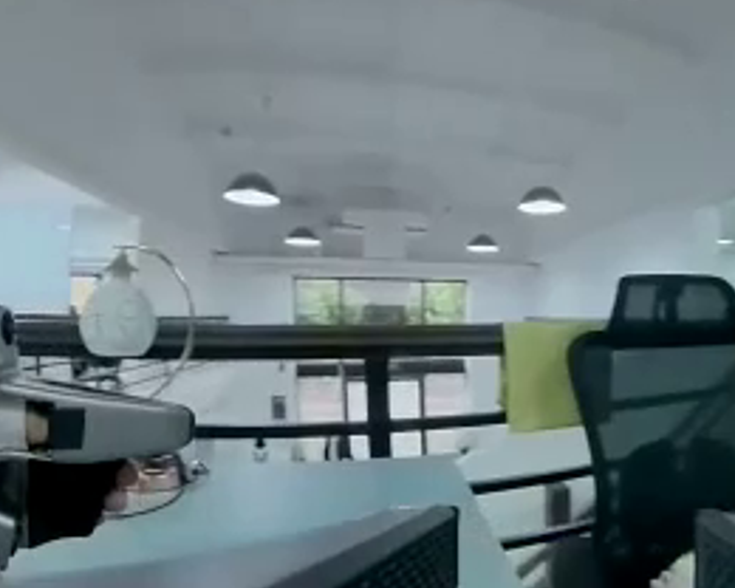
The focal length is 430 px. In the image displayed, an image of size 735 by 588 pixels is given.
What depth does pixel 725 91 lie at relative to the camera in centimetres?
273.0

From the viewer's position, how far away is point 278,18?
3.685m

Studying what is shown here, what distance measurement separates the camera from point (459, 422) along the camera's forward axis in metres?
1.016

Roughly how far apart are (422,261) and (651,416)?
20.435ft

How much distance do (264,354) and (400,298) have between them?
602.0 centimetres

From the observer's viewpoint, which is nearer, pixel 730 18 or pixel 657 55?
pixel 730 18

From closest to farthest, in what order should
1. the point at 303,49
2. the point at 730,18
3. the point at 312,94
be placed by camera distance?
the point at 730,18
the point at 303,49
the point at 312,94

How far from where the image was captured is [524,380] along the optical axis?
3.203 feet

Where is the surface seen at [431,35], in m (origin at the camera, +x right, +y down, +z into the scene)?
(0.409, -2.334, 3.634)

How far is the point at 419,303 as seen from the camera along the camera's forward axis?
6.880 m

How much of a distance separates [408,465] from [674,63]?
4.295 metres

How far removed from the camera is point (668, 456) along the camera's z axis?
72.5 cm

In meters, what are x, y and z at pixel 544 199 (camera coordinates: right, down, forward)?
(1.838, -1.063, 4.331)

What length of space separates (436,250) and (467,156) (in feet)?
5.853

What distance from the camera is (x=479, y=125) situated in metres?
4.842

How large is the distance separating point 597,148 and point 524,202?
1588 mm

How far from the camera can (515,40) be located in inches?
135.49

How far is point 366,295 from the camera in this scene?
23.291ft

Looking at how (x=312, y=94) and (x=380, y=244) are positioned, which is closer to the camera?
(x=312, y=94)

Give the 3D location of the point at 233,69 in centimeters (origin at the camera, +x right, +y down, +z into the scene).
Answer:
(-147.6, -219.5, 438.2)

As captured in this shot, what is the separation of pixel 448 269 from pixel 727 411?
20.375ft

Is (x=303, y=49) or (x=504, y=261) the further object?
(x=504, y=261)

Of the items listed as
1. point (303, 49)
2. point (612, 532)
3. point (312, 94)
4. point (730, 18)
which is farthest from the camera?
point (312, 94)
